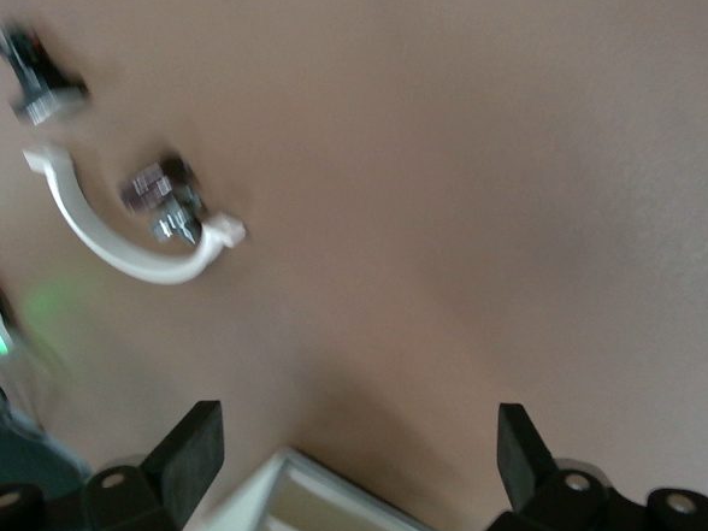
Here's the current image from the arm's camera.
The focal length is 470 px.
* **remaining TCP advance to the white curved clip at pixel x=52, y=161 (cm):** 25
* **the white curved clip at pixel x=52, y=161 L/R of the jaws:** left
